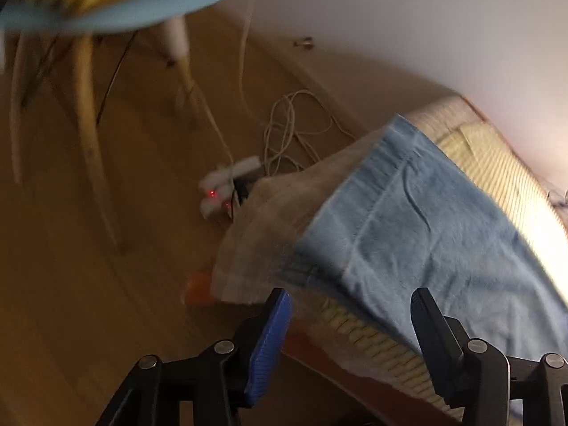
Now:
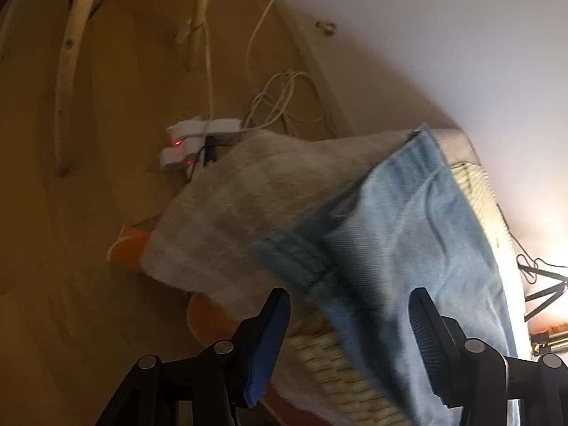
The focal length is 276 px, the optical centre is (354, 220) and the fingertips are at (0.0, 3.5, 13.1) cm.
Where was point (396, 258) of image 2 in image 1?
[368, 241]
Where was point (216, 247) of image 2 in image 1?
[259, 265]
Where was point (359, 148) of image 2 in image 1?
[343, 160]
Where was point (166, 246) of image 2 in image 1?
[226, 275]
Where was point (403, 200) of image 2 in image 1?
[376, 193]
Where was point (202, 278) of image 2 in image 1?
[259, 290]
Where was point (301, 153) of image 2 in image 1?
[295, 184]
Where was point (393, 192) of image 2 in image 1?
[365, 191]
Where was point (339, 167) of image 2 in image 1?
[326, 184]
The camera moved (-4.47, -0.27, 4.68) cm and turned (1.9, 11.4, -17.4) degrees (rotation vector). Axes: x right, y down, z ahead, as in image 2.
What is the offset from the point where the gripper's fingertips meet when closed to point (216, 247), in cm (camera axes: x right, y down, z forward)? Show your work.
Same point in image 1: (259, 265)
Lens distortion: too large to triangulate
Depth ~ 13.6 cm
Right of the camera ~ -7.5 cm
Down from the camera ~ 1.5 cm
From the fingertips = (right, down, depth) - fingertips = (-7.5, 1.5, 13.6) - (0.0, 3.5, 13.1) = (-7.5, -2.0, 0.5) cm
Between the fingers? no
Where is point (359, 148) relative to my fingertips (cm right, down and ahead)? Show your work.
Same point in image 1: (343, 160)
Lens distortion: small
Corrected for the turn = (343, 160) rotated by (-1.9, -11.4, 17.4) degrees = (306, 159)
Parallax in x = 306 - 359 = -53 px
Pixels from centre = 306 - 354 = -48 px
Depth = (focal length * move right - pixels from centre * move ahead) / parallax = (276 * (-4.47) - (-48) * 4.68) / (-53) = (-1233.72 - (-224.64)) / (-53) = -1009.08 / (-53) = 19.0 cm
Right of the camera ~ 0.4 cm
Down from the camera ~ -5.1 cm
From the fingertips = (right, down, depth) - fingertips = (0.4, -5.1, 19.0) - (0.0, 3.5, 13.1) = (0.4, -8.6, 5.9) cm
Between the fingers? no
